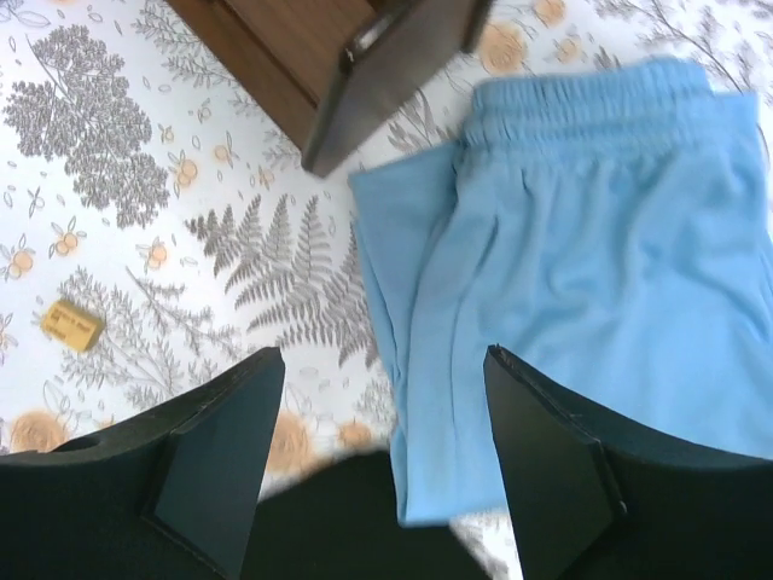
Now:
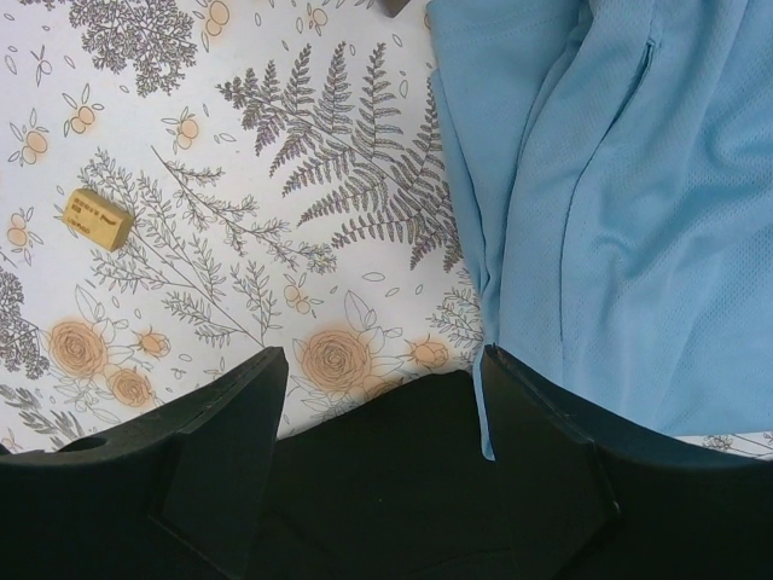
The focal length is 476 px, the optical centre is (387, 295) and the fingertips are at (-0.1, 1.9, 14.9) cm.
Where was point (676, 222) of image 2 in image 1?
[531, 333]
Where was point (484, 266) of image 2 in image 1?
[396, 365]
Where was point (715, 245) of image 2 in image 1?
[558, 351]
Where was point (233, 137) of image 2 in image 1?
[195, 260]
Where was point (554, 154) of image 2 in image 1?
[443, 283]
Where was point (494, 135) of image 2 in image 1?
[399, 267]
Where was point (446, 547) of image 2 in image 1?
out of view
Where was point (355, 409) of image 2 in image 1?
[293, 485]
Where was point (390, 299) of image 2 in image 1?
[323, 389]
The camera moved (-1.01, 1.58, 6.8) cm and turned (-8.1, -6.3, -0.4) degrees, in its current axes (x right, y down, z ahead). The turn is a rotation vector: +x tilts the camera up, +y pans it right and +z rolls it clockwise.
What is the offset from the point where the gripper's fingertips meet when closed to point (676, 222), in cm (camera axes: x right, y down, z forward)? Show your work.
Same point in image 1: (531, 333)
Lens distortion: small
Corrected for the turn = (531, 333) rotated by (8.1, 6.3, 0.4) degrees = (590, 267)
Parallax in x = 590 - 676 = -86 px
Pixels from centre = 590 - 387 = 203 px
Depth = (focal length * move right - pixels from centre * move ahead) / parallax = (476 * (-1.01) - 203 * 6.8) / (-86) = (-480.76 - 1380.4) / (-86) = -1861.16 / (-86) = 21.6 cm
Right of the camera ≈ 13.3 cm
Down from the camera ≈ -3.3 cm
Offset = (right, down, depth) - fingertips = (13.3, -3.3, 21.6) - (-0.1, 1.9, 14.9) = (13.4, -5.2, 6.7) cm
Between the fingers? no
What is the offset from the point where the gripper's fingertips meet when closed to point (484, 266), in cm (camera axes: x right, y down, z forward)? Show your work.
Same point in image 1: (396, 365)
Lens distortion: small
Corrected for the turn = (396, 365) rotated by (8.1, 6.3, 0.4) degrees = (448, 298)
Parallax in x = 448 - 484 = -36 px
Pixels from centre = 448 - 387 = 61 px
Depth = (focal length * move right - pixels from centre * move ahead) / parallax = (476 * (-1.01) - 61 * 6.8) / (-36) = (-480.76 - 414.8) / (-36) = -895.56 / (-36) = 24.9 cm
Right of the camera = (x - centre x) * depth / focal length = (484 - 387) * 24.9 / 476 = 5.1 cm
Down from the camera = (y - centre y) * depth / focal length = (266 - 295) * 24.9 / 476 = -1.5 cm
Offset = (right, down, depth) - fingertips = (5.1, -1.5, 24.9) - (-0.1, 1.9, 14.9) = (5.2, -3.4, 10.0) cm
Between the fingers? no
